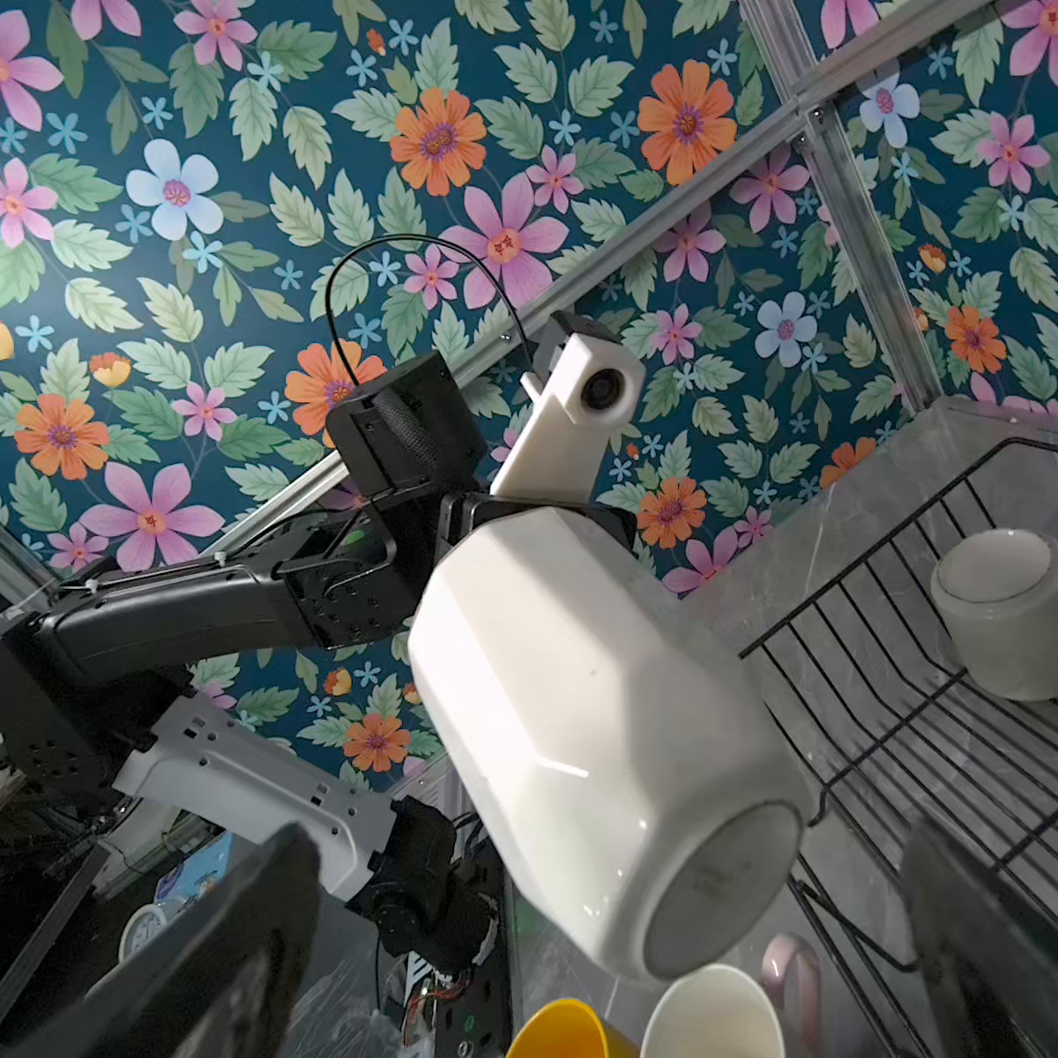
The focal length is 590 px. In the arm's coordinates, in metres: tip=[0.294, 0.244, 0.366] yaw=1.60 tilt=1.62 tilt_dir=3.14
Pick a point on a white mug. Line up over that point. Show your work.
White mug: pixel (1019, 614)
Going straight down, the gripper lands: below the image
Gap right in the image ≈ 0.167 m
Gap up in the image ≈ 0.255 m
Image right, in the arm's axes = (cos(yaw), sin(yaw)) = (cos(1.60), sin(1.60)) = (-0.029, 1.000)
Image up, in the arm's axes = (-sin(yaw), cos(yaw)) = (-1.000, -0.029)
Move = gap right * image right + gap up * image up = 0.167 * (-0.029, 1.000) + 0.255 * (-1.000, -0.029) = (-0.260, 0.160) m
New position = tip + move = (0.294, 0.244) + (-0.260, 0.160) = (0.034, 0.404) m
Length of the move = sqrt((-0.260)^2 + 0.160^2) = 0.305 m
Already lined up (within 0.02 m)? 0.305 >= 0.02, so no
